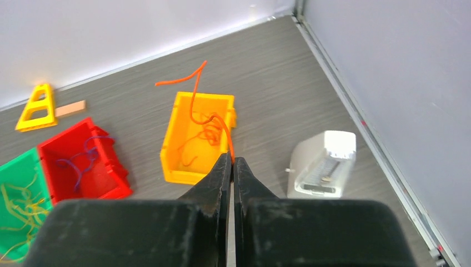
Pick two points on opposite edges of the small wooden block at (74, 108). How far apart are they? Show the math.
Real size ≈ 8.2 cm
Opposite edges: (55, 114), (85, 105)
Size in the image = √((85 - 55)² + (114 - 105)²) = 31 px
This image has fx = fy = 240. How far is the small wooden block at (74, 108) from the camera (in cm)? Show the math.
Distance from the camera = focal length × real size / size in the image = 240 × 8.2 / 31 = 63.5 cm
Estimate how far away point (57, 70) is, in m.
0.60
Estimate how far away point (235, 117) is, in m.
0.51
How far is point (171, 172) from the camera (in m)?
0.47
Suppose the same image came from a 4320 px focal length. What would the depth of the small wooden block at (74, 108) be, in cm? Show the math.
Distance from the camera = focal length × real size / size in the image = 4320 × 8.2 / 31 = 1142.7 cm
